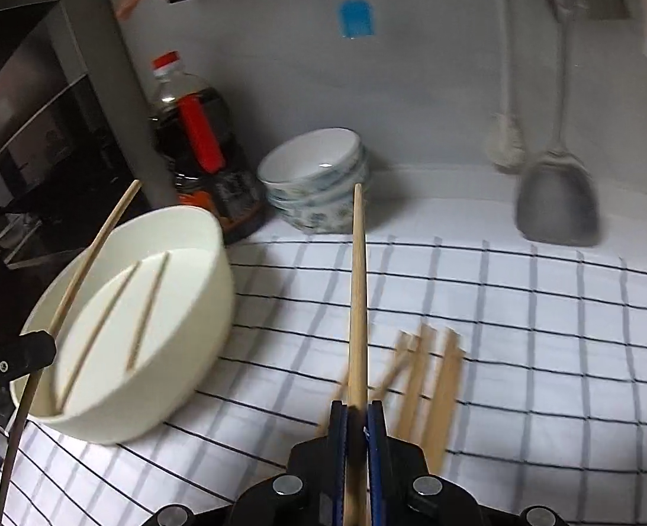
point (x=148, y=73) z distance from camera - 44.2 cm
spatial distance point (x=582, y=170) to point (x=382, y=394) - 29.6 cm
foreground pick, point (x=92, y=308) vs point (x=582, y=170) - point (x=582, y=170)
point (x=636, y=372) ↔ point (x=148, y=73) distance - 67.0 cm
